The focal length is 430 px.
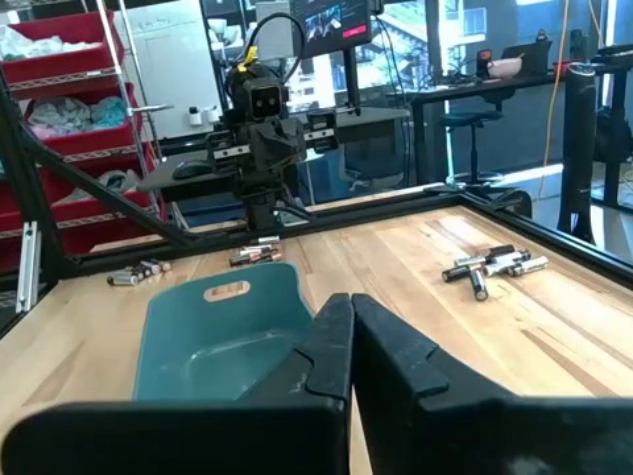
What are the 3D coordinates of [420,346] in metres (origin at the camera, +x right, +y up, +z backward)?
(0.018, -0.019, -0.075)

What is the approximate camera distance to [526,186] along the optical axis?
347.5cm

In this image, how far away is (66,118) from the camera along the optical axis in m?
1.657

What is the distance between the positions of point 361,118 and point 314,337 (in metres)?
1.211

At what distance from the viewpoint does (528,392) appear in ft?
1.078

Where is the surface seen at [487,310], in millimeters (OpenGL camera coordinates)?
(179, -77, -449)

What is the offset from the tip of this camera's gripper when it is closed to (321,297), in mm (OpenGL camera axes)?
(-4, -55, -423)

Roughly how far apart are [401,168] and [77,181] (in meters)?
2.895

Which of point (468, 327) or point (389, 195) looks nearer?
point (468, 327)

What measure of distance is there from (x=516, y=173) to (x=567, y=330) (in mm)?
3592

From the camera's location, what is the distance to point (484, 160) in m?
3.622

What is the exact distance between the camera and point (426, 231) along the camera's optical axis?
2.288ft

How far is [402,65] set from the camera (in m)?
3.488

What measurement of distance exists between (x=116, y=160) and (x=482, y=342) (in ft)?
5.161

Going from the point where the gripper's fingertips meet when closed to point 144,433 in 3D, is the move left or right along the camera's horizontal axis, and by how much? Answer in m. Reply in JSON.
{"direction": "left", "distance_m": 0.024}

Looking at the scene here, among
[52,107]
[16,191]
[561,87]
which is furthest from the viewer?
[561,87]

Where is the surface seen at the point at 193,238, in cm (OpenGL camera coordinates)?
(-22.2, -0.1, -76.8)

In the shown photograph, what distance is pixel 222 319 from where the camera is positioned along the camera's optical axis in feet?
1.412

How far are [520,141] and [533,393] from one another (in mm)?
3695

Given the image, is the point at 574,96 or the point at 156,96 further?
the point at 156,96

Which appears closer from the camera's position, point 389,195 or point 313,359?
point 313,359

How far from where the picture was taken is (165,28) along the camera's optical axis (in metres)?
2.824

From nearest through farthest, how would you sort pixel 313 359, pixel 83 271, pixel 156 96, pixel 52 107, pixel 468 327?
1. pixel 313 359
2. pixel 468 327
3. pixel 83 271
4. pixel 52 107
5. pixel 156 96

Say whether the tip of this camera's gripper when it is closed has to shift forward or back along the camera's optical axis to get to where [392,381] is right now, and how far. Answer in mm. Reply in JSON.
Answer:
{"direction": "back", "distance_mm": 40}

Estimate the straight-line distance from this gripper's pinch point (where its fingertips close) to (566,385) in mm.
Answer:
304

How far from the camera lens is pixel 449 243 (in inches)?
24.99

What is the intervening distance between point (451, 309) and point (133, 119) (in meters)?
1.492
